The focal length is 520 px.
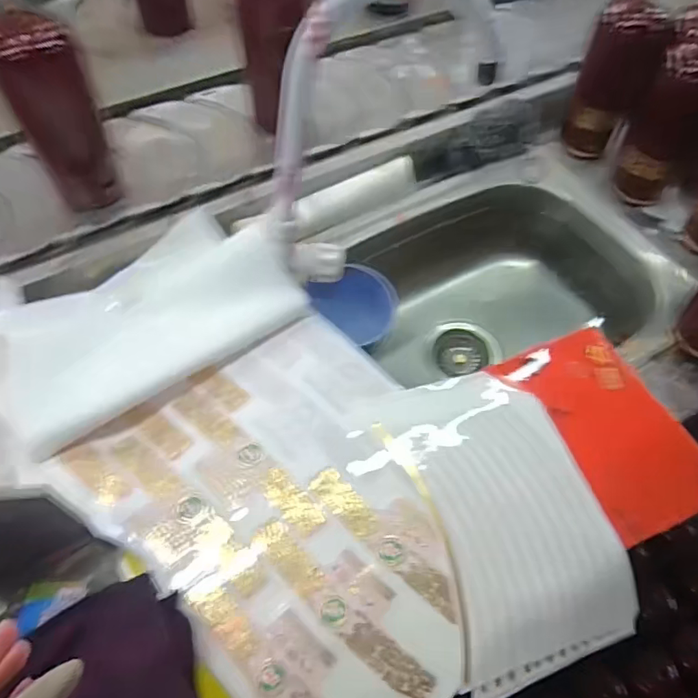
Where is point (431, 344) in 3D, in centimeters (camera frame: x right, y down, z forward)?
(11.7, 0.0, 73.3)

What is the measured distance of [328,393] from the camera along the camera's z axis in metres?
0.506

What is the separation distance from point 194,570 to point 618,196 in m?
0.702

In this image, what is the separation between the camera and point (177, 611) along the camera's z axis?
1.272 feet

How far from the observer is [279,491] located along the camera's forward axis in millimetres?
450

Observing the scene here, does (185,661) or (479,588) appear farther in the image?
(479,588)

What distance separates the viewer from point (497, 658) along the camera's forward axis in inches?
14.49

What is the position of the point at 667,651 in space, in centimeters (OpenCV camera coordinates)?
(52.5, 49.6, 75.7)

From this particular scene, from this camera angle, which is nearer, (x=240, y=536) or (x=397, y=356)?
(x=240, y=536)

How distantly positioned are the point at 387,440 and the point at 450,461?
6.2 centimetres

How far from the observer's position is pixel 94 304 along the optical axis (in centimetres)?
55.2

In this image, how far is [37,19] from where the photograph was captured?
54.1 cm

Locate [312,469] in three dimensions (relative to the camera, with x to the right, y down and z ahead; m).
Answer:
(-0.033, 0.112, 0.460)

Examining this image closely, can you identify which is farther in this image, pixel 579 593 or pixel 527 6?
pixel 527 6

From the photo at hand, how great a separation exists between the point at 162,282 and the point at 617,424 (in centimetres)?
49.7

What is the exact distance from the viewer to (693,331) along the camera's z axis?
55.1 cm

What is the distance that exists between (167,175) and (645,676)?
39.33 inches

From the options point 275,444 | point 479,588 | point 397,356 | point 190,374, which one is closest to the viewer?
point 479,588

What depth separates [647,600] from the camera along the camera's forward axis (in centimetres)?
80.7

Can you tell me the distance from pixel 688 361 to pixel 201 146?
635 mm

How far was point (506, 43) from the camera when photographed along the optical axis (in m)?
0.935

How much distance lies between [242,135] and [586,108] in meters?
0.460

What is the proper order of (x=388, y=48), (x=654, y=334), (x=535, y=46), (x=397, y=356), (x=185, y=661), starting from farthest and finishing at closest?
(x=535, y=46)
(x=388, y=48)
(x=397, y=356)
(x=654, y=334)
(x=185, y=661)
